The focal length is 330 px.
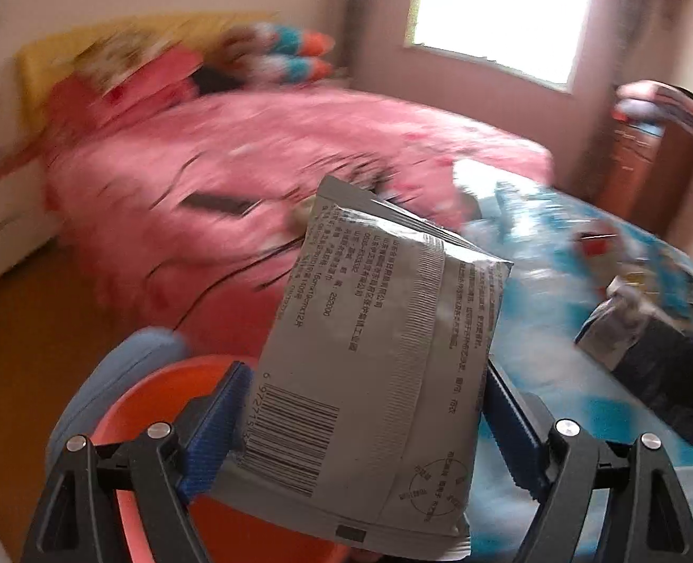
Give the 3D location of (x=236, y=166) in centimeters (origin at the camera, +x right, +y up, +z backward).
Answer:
(-26.0, 26.8, -70.0)

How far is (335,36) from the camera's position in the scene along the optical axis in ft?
7.843

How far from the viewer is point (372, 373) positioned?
0.318 feet

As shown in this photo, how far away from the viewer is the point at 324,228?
123 millimetres

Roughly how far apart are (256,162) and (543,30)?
8.652 feet

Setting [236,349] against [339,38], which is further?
[339,38]

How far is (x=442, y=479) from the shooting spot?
8.4 centimetres

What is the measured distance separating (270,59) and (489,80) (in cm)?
173.5

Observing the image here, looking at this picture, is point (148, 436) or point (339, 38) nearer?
point (148, 436)

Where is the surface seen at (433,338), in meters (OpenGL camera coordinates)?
(0.029, -0.019, -0.103)

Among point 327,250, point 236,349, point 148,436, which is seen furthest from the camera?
point 236,349

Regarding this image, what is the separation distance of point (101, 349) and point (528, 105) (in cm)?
301.4

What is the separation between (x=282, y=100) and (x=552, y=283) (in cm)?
150.8

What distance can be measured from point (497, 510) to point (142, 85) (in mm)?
1592

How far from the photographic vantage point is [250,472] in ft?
0.271

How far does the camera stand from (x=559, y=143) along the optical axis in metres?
2.039

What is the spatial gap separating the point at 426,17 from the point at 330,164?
2.585 metres

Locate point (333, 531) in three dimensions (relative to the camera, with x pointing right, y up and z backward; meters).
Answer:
(-0.005, -0.076, -0.077)

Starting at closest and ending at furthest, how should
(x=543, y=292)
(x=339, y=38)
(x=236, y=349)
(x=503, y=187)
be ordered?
(x=543, y=292), (x=236, y=349), (x=503, y=187), (x=339, y=38)

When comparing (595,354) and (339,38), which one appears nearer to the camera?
(595,354)

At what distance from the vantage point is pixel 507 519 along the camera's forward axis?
4.65 inches

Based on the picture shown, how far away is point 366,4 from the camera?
2175 millimetres

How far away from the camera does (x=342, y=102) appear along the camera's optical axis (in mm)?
1458
